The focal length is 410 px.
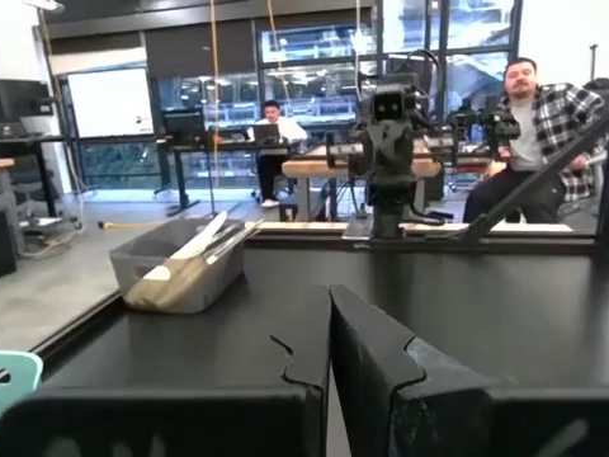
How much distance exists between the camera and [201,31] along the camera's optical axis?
172.23 inches

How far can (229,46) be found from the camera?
14.368 ft

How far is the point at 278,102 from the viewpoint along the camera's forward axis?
4.46m

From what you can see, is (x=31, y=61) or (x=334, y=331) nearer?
(x=334, y=331)

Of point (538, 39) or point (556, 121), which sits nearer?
point (556, 121)

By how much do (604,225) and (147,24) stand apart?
15.847 feet

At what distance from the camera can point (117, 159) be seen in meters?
4.74

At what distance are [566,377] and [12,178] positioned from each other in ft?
14.35

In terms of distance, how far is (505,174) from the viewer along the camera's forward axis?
2.65m

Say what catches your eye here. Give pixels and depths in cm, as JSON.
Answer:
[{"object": "table", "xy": [451, 276], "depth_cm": 62.8}]

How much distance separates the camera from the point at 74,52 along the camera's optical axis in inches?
178.60

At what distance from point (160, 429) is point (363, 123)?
2.048ft

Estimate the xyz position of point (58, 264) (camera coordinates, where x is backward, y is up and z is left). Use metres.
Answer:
(-3.185, -0.289, 1.960)

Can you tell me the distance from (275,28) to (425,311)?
14.439 feet

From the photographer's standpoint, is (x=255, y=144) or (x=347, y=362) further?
(x=255, y=144)

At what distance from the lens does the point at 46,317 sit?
90.29 inches

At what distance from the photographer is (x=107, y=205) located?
475.7 cm

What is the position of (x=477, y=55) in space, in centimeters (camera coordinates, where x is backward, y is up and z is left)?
(-411.8, 171.1, -170.7)
